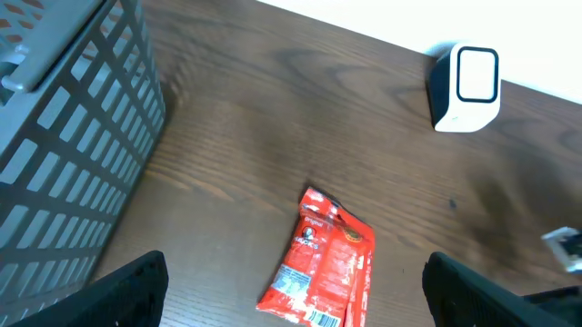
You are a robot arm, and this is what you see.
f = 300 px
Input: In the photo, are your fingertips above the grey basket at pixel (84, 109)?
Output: no
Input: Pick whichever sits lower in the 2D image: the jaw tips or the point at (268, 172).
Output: the jaw tips
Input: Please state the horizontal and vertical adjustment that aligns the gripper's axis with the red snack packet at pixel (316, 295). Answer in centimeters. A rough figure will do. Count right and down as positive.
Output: +3, +23
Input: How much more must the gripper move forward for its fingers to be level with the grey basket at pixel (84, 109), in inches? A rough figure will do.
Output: 5
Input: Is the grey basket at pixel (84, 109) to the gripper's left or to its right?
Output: left
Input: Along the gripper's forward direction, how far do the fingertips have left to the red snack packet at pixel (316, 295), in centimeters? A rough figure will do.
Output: 18
